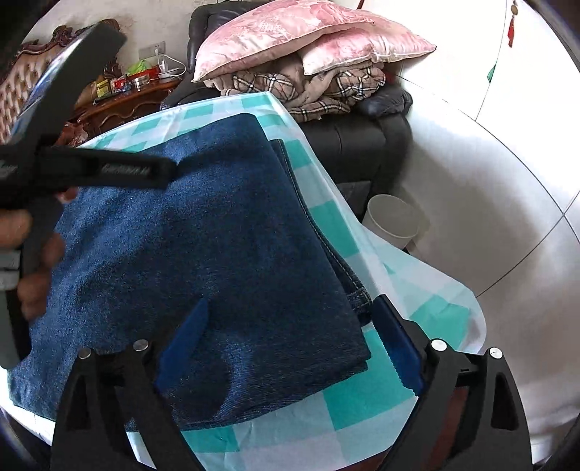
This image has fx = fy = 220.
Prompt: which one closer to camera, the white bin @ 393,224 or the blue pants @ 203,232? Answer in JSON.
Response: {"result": "blue pants"}

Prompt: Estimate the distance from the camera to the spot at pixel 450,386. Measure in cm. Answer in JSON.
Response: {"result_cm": 4.5}

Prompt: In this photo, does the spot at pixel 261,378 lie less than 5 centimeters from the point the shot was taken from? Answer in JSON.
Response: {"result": false}

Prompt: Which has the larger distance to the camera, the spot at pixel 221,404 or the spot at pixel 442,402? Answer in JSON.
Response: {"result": "spot at pixel 221,404"}

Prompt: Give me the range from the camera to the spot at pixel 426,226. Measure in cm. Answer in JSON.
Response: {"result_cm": 79.8}

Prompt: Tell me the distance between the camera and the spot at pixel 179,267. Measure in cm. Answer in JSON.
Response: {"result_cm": 11.8}

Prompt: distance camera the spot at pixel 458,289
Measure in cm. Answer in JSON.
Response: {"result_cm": 19.6}

